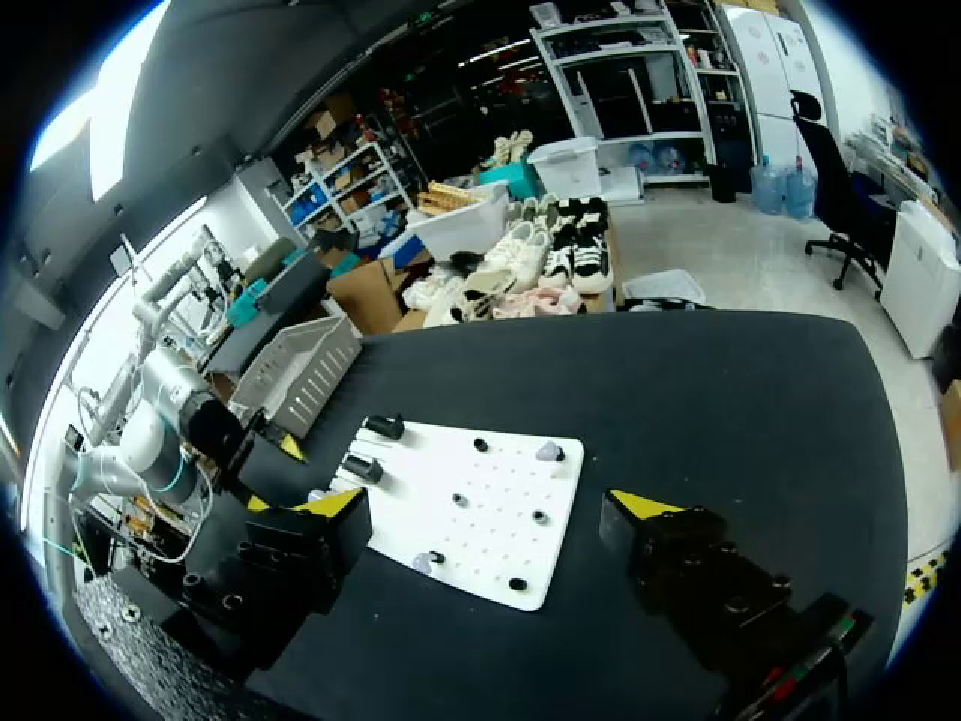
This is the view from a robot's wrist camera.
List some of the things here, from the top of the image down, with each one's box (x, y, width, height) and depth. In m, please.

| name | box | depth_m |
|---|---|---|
| white plastic bin | [527, 137, 75, 61] | 1.087 |
| teal plastic bin | [480, 159, 59, 41] | 1.202 |
| white plastic bin | [407, 180, 102, 81] | 1.138 |
| cardboard box | [341, 191, 28, 24] | 3.284 |
| black sneaker | [571, 225, 42, 71] | 0.779 |
| cardboard box | [327, 261, 75, 74] | 1.614 |
| grey plastic basket | [230, 318, 132, 119] | 0.719 |
| white pegboard | [330, 422, 254, 189] | 0.269 |

